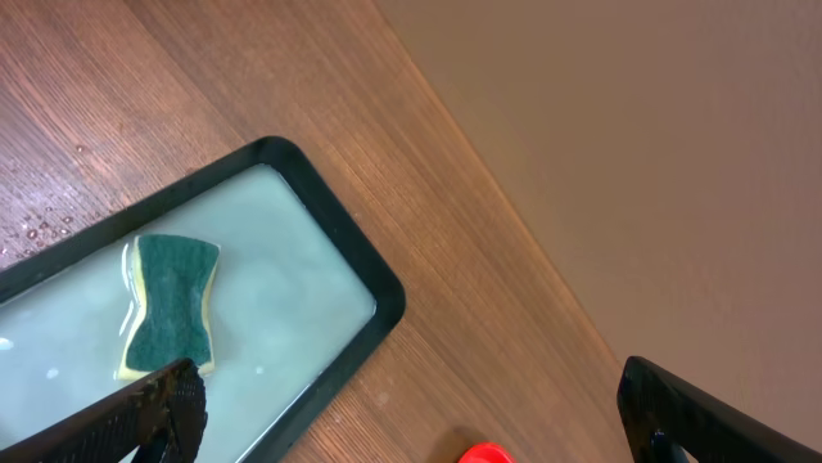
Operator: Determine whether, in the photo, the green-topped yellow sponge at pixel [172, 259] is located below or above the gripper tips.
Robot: Above
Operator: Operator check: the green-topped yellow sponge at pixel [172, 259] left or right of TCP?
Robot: Left
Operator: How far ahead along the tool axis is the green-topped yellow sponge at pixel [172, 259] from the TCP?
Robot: 16.6 cm
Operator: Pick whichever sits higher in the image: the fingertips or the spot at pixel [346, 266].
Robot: The spot at pixel [346, 266]
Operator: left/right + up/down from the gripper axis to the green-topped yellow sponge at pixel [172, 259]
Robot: 15.7 cm to the left / 6.3 cm down
